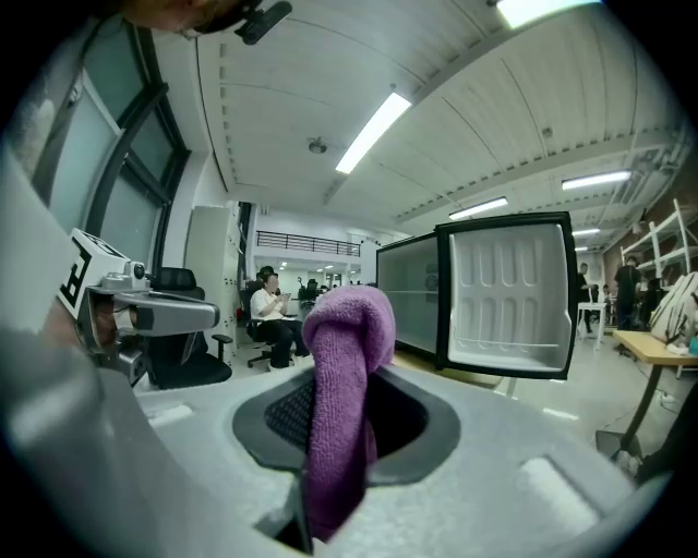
Is it the case that pixel (431, 207) lies farther from the camera than the fridge at (479, 300)? Write 1 for yes and 0 for no.
1

Which is the more distant of the cloth at (341, 402) and pixel (320, 168)?
Pixel (320, 168).

Is pixel (421, 227) more than 5.5 ft from where the picture was taken? Write 1 for yes and 0 for no.
1

Along the viewing direction, how far away is pixel (370, 375)?
0.3 ft.

which is deeper pixel (362, 209) or pixel (457, 180)
Pixel (362, 209).

